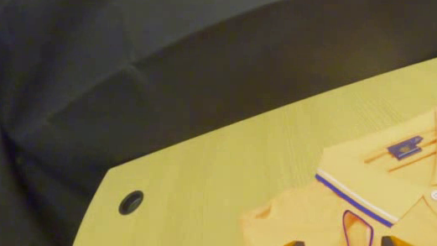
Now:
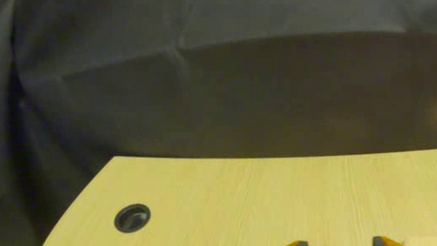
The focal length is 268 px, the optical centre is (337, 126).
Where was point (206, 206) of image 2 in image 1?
[184, 172]
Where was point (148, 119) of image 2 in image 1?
[127, 126]
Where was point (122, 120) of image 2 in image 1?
[107, 135]
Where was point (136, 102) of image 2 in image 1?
[113, 116]
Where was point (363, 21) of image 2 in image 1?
[257, 0]
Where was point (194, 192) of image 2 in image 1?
[174, 167]
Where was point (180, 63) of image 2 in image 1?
[137, 73]
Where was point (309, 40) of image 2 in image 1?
[223, 26]
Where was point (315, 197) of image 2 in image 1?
[261, 141]
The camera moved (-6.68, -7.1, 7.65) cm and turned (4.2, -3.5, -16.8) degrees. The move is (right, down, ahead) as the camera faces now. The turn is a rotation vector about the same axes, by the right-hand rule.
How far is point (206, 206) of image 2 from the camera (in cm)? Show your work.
Match in image 1: (184, 172)
Lens distortion: too large to triangulate
Depth ~ 28.2 cm
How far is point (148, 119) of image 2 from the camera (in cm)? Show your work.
Match in image 1: (127, 126)
Lens distortion: too large to triangulate
Depth ~ 36.0 cm
